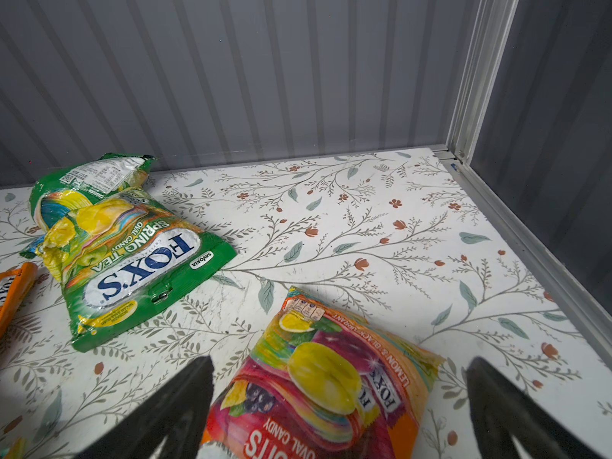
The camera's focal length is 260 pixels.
Does the green packet near (125, 255) lie on the left-hand or right-hand side of the gripper?
a) left b) right
a) left

Estimate how far from the lens the green packet near (125, 255) is.
a) 24 centimetres b) 40 centimetres c) 8 centimetres d) 14 centimetres
a) 24 centimetres

